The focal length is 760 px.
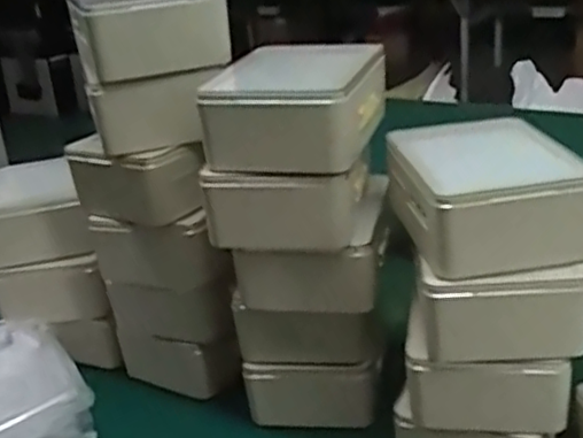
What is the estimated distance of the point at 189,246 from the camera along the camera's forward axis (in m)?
0.597

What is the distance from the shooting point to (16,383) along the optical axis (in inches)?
24.72

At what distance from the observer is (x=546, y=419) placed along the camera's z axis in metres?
0.481

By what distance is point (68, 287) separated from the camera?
68.9 cm

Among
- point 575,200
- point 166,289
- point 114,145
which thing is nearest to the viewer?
point 575,200

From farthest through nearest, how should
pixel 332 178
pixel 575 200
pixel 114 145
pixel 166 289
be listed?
1. pixel 166 289
2. pixel 114 145
3. pixel 332 178
4. pixel 575 200

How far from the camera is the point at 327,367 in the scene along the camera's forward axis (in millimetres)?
586

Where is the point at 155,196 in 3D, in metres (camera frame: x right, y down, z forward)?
(-0.102, -0.017, 0.575)

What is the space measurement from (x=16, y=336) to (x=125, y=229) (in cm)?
16.5

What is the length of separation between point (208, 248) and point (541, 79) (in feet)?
5.311

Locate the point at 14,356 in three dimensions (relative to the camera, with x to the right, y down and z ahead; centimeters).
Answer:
(-23.5, 11.7, 65.8)

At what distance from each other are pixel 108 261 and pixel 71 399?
5.02 inches

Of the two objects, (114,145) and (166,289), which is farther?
(166,289)

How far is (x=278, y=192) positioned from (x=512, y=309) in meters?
0.166

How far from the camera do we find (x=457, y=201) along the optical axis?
433 millimetres

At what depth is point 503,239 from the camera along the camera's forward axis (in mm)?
445

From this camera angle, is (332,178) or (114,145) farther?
(114,145)

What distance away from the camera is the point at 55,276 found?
0.692m

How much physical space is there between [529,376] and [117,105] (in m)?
0.339

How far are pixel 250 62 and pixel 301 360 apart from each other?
22.8 centimetres

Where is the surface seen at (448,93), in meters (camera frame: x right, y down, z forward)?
(0.416, -0.332, 1.999)

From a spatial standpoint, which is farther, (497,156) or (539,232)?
(497,156)

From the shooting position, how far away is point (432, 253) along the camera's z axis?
461 millimetres
